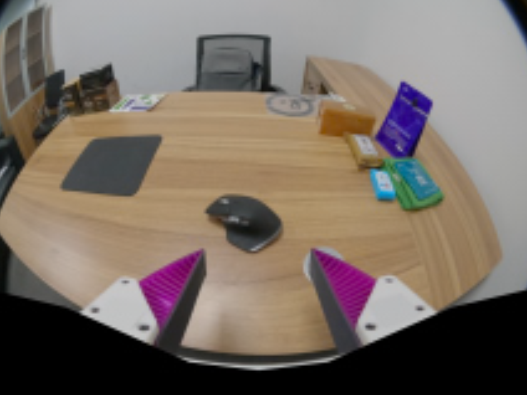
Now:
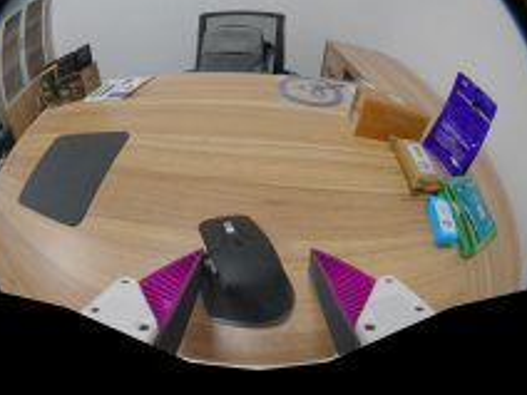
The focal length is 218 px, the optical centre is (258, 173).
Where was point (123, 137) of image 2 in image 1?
[157, 139]
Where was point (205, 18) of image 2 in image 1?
[202, 41]
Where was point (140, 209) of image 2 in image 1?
[183, 180]
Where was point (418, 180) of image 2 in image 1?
[362, 159]
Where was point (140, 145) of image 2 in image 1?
[173, 144]
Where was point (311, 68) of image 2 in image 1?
[295, 82]
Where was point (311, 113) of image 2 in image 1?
[289, 120]
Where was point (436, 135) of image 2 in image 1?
[384, 129]
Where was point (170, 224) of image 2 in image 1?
[204, 186]
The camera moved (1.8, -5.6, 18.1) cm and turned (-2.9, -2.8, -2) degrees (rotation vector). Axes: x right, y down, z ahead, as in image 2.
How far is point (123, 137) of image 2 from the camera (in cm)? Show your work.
In image 1: (157, 139)
Lens distortion: too large to triangulate
Depth by eye ~ 33.5 cm
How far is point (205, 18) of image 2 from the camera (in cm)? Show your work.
In image 1: (202, 41)
Lens distortion: too large to triangulate
Depth by eye ~ 85.0 cm
